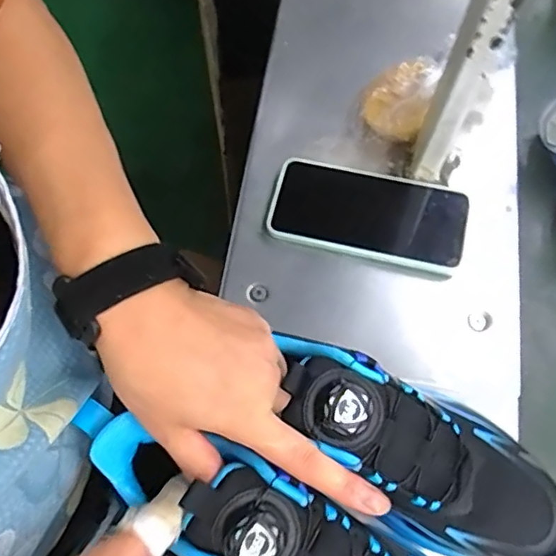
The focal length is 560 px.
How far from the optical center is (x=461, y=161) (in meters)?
0.517

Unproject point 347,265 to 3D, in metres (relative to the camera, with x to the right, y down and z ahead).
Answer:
(0.057, -0.010, 0.462)

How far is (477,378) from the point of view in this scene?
42.8 centimetres

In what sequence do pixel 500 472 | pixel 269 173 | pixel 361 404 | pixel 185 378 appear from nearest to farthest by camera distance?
pixel 185 378 < pixel 361 404 < pixel 500 472 < pixel 269 173

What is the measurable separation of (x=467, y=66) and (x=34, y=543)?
15.17 inches

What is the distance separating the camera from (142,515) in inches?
10.86

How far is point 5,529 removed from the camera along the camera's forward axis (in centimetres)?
27.5

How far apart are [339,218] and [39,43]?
256 millimetres

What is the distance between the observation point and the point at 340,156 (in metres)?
0.499

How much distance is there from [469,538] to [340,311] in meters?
0.190

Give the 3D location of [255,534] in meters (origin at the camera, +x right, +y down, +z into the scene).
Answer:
(-0.011, 0.125, 0.269)

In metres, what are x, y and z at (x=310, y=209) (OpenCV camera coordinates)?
(0.027, -0.058, 0.474)

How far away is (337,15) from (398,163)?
17.9cm

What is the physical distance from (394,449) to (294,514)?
6.6cm

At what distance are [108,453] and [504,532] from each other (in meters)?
0.234

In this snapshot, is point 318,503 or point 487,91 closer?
point 318,503

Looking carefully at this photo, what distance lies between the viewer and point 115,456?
0.297 m

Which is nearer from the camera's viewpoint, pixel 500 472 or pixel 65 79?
pixel 65 79

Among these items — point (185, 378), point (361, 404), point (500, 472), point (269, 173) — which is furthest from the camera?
point (269, 173)

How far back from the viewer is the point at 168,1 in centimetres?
144.6

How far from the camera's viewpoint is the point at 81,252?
268mm

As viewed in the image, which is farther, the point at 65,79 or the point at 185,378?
the point at 65,79

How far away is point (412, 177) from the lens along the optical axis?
486mm
